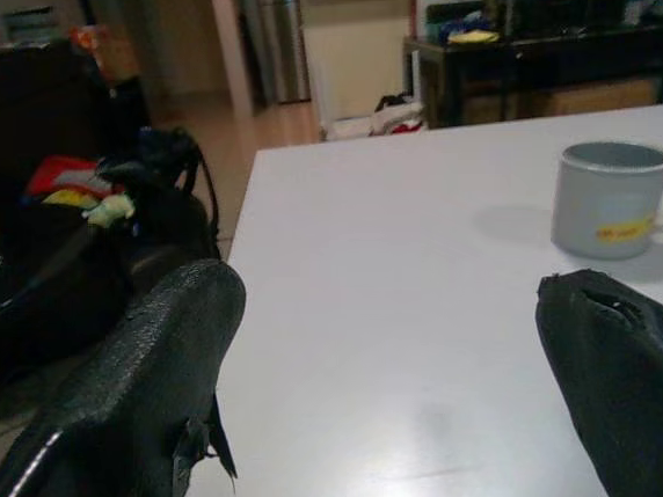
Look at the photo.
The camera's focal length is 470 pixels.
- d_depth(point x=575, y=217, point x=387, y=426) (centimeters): 11
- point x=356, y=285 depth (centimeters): 38
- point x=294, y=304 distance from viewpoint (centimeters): 37
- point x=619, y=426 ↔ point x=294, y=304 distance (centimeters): 30
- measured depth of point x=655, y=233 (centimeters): 39
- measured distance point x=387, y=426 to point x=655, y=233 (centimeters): 31
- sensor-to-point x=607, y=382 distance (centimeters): 7
